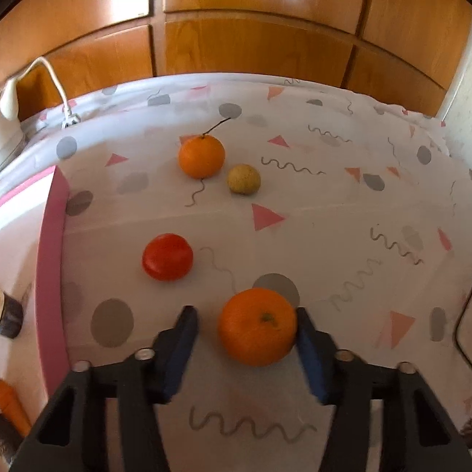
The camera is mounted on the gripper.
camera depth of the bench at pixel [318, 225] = 6.9 in.
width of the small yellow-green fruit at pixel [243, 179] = 1.1 in.
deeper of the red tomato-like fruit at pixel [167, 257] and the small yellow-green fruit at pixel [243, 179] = The small yellow-green fruit.
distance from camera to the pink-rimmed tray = 4.6 in.
